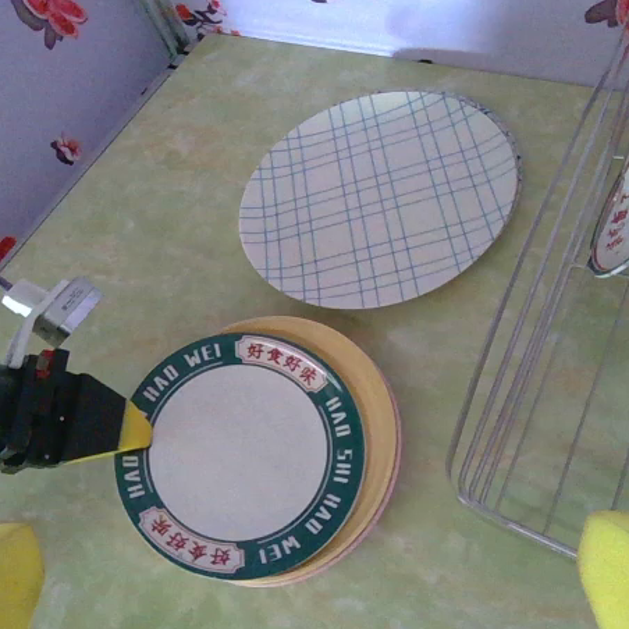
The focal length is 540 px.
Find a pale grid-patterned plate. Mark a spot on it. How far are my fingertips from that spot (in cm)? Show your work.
Where the fingertips would meet: pixel (309, 544), depth ≈ 9.3 cm
Pale grid-patterned plate: pixel (388, 191), depth ≈ 49.6 cm
Ahead = object depth - fingertip depth = 49.6 - 9.3 = 40.3 cm
Right of the fingertips ≈ 8.1 cm
Down from the fingertips ≈ -16.5 cm
Straight-line distance = √(ahead² + right² + down²) = √(40.3² + 8.1² + (-16.5)²) = 44.3 cm
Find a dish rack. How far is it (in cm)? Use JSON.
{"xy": [603, 407], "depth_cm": 37.1}
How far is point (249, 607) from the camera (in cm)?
38.2
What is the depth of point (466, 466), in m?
0.38
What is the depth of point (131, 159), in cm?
67.1
